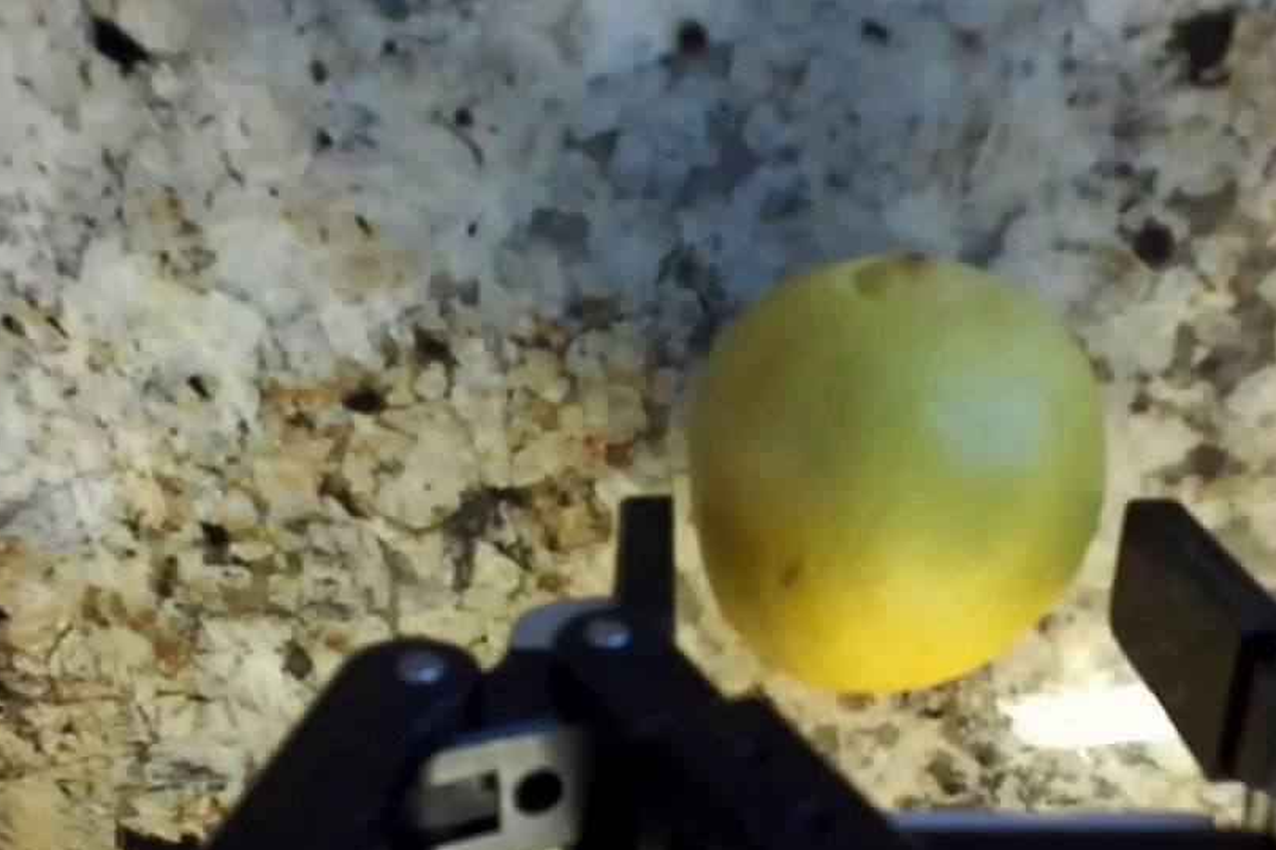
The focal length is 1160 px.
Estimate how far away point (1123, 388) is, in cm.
18.3
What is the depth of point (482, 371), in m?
0.203
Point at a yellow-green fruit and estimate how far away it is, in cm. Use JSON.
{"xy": [898, 475], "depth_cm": 13.6}
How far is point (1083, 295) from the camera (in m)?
0.179
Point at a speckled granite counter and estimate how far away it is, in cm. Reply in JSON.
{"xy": [144, 420], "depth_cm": 22.0}
